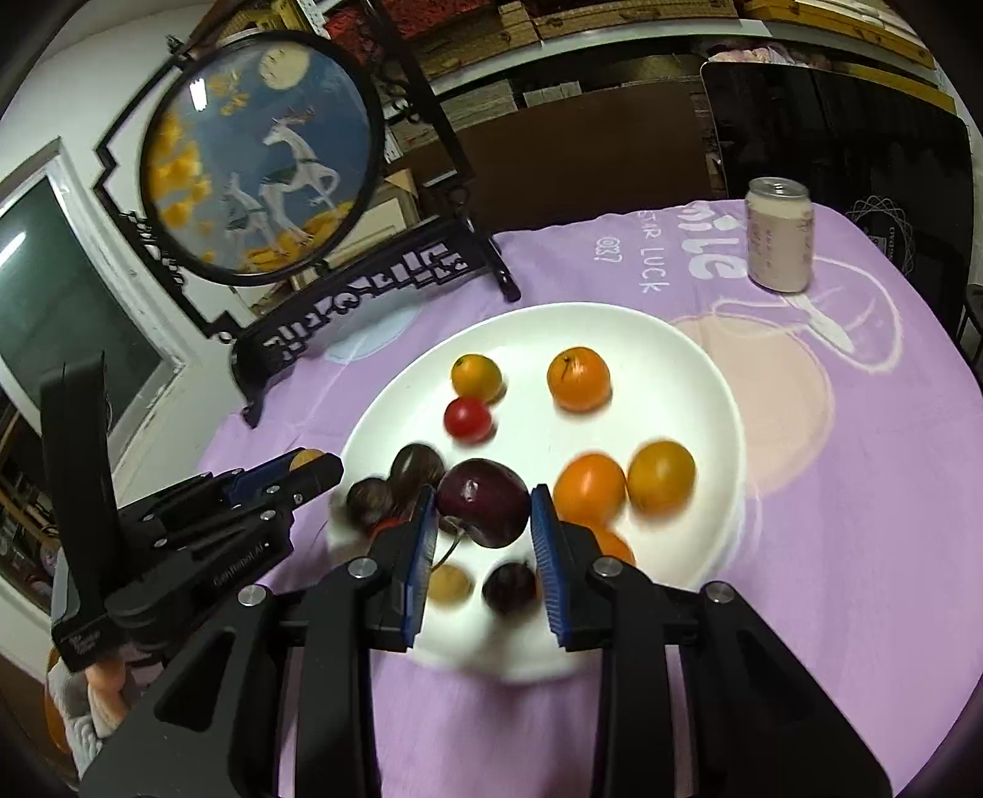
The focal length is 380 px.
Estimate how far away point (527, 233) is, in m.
0.472
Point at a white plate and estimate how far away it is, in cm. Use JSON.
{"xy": [670, 391], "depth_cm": 21.5}
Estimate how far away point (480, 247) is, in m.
0.379
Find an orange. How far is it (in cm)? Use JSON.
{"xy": [578, 378], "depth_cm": 22.3}
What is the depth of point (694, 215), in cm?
36.4
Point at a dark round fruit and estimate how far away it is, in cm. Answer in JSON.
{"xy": [510, 588], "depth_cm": 15.7}
